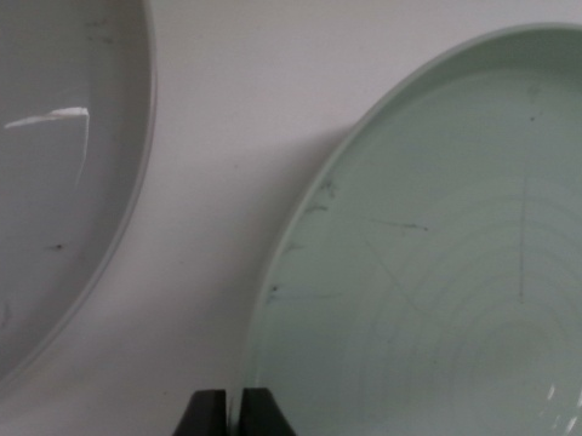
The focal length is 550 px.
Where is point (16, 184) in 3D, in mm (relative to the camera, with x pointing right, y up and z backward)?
(-77, 9, -151)

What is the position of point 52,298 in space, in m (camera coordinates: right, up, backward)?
(-0.068, -0.023, -0.153)

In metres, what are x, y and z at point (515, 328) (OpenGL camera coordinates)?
(0.064, -0.032, -0.161)

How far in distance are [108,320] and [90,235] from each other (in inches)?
1.03

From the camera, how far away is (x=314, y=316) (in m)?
0.138

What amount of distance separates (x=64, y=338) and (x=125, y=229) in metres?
0.037

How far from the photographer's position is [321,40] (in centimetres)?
16.9

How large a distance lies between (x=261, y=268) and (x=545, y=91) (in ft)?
0.310

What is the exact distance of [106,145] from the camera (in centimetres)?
15.4

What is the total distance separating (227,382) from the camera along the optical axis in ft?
0.541

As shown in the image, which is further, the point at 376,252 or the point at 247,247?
the point at 247,247

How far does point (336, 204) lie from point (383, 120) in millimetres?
25

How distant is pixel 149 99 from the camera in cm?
15.3

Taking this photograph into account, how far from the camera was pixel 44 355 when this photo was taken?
0.151 metres

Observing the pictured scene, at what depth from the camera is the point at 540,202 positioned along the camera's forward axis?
6.30 inches

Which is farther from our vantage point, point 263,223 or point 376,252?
point 263,223

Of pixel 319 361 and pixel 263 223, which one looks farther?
pixel 263 223

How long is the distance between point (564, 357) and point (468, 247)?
4.9cm

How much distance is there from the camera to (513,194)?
0.157 meters

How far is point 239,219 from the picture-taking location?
16.5cm
